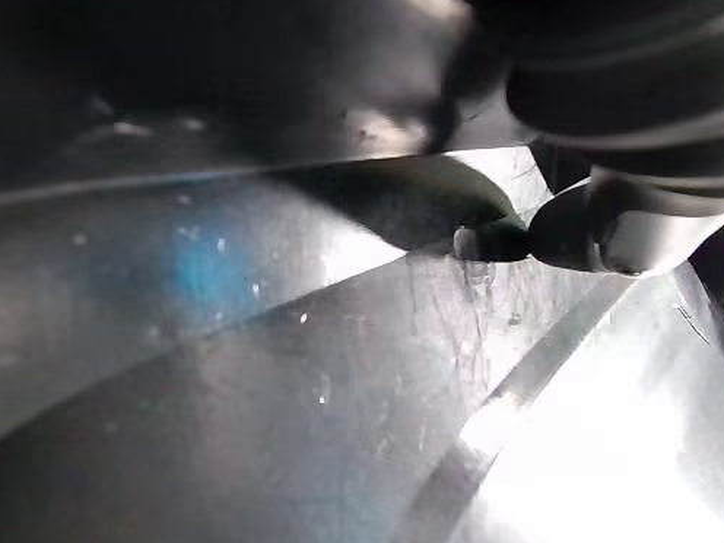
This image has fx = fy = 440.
> As seen in the photo, which lies farther from the camera: the surface at [374, 400] or the surface at [216, 101]?
The surface at [374, 400] is deeper.
> distance camera the surface at [698, 159]
Use mm. A rough figure will do.
The depth is 63 millimeters.
> Please give distance of the surface at [444, 64] from the surface at [59, 75]. Use mm. A rough figure will do.
Roughly 53 millimeters.
> Would the surface at [13, 225] be more than 100 millimeters from the camera in this shot? Answer yes or no.
no
> What's the camera's distance to the surface at [444, 64] in mm? A rough figure will do.
Maybe 69 millimeters.
> Please compute the straight-line distance between the surface at [698, 159] and the surface at [13, 225]. Use mm. A rough figure will do.
Best guess: 97 millimeters.
> Find the real distance, not the image one, between the surface at [216, 101] and the surface at [132, 362]. Use mm. A rough figure will do.
It's about 42 millimeters.
> Estimate depth: the surface at [59, 75]. Use mm. A rough figure will do.
Maybe 50 millimeters.
